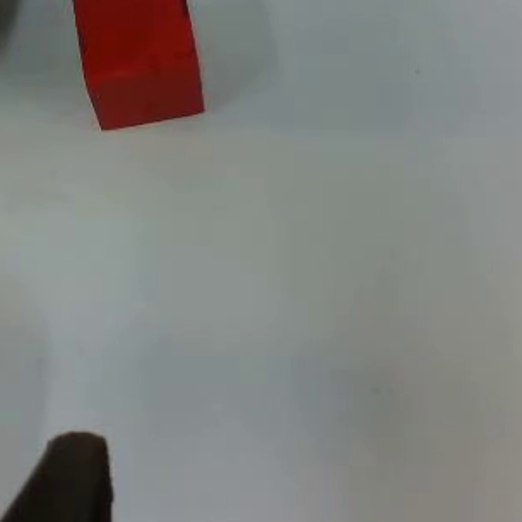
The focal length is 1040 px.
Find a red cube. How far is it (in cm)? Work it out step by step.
Pixel: (136, 38)
Edge pixels: (83, 60), (194, 40)
Apparent size = sqrt((194 - 83)**2 + (60 - 40)**2) = 113 px
Physical size ~ 4.8 cm
Depth = focal length * physical size / apparent size = 1040 * 4.8 / 113 = 44.2 cm
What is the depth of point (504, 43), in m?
0.48
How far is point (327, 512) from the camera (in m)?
0.41
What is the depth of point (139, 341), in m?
0.45
